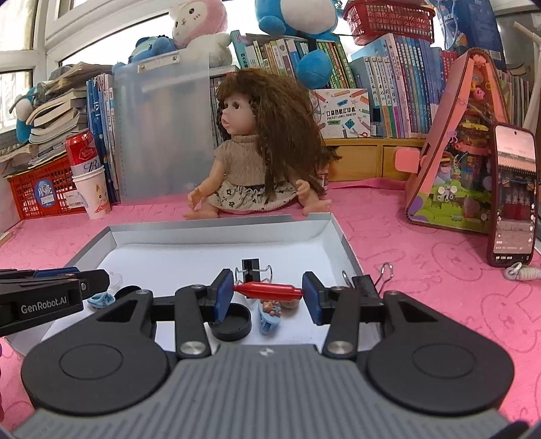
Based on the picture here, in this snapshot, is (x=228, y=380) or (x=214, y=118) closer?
(x=228, y=380)

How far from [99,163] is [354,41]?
652mm

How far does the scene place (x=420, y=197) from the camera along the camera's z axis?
294 mm

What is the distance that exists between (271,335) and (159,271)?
15.2 centimetres

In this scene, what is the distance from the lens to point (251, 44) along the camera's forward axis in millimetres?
438

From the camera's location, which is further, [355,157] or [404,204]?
[355,157]

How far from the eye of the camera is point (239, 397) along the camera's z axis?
4.0 cm

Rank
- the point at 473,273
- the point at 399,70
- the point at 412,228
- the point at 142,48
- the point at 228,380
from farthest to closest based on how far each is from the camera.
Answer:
the point at 142,48, the point at 399,70, the point at 412,228, the point at 473,273, the point at 228,380

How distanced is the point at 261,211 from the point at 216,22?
45.4cm

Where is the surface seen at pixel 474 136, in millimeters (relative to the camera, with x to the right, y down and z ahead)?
(271, -102, 235)

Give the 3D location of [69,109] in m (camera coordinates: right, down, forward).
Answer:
(-0.438, -0.234, 0.394)

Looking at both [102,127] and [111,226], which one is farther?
[102,127]

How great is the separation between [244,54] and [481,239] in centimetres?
52.8

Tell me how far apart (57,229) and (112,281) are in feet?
1.055

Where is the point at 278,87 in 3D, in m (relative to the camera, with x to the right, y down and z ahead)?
(0.015, -0.179, 0.323)

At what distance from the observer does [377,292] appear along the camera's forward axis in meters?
0.160

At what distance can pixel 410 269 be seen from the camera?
230mm

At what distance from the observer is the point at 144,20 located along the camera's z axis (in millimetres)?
519

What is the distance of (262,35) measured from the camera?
436 mm

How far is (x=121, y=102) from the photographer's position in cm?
43.9

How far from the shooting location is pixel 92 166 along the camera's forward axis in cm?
40.9

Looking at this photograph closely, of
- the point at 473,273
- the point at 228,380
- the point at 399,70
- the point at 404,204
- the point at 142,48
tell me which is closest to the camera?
the point at 228,380

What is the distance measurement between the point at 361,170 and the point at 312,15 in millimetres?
357
